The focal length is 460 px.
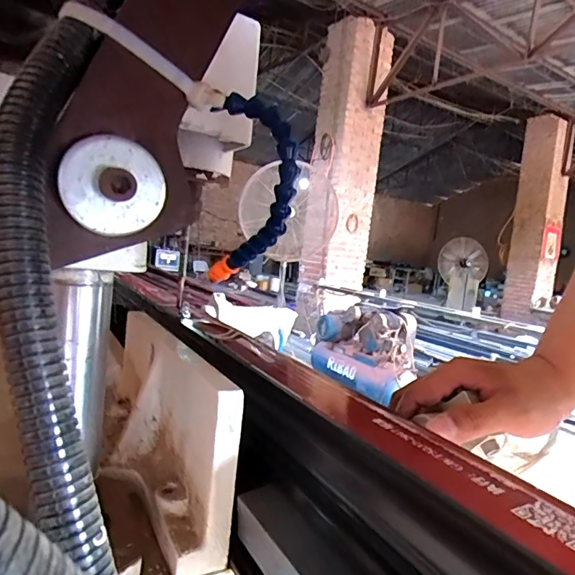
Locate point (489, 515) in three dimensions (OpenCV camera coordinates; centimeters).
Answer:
(7.0, 7.8, 15.3)

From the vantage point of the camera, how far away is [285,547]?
0.627 ft

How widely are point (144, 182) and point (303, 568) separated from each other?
155mm

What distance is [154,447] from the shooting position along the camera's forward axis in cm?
30.1

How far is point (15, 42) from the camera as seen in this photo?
11.15 inches

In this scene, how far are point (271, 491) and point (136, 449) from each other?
11.4cm

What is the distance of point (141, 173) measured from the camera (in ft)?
0.46

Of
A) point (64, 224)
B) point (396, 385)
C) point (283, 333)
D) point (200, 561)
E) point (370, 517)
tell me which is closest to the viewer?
point (64, 224)

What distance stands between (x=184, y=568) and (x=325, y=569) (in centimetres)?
7.8

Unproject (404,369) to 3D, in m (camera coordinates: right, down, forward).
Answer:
(0.713, 0.500, 2.728)

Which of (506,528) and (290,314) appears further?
(290,314)

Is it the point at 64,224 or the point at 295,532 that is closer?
the point at 64,224

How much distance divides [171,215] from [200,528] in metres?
0.16

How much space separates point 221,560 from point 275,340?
0.64 meters

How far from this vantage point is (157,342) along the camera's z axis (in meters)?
0.31

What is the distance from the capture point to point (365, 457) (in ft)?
0.64

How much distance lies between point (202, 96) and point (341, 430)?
0.15 m

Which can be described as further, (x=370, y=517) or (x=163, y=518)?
(x=163, y=518)

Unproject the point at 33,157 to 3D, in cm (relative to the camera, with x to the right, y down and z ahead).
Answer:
(-6.5, -3.4, 12.2)

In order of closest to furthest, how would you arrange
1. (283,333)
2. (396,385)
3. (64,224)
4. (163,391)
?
1. (64,224)
2. (163,391)
3. (283,333)
4. (396,385)

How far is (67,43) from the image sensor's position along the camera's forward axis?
134 millimetres

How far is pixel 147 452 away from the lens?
0.30m

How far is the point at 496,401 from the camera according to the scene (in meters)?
0.32
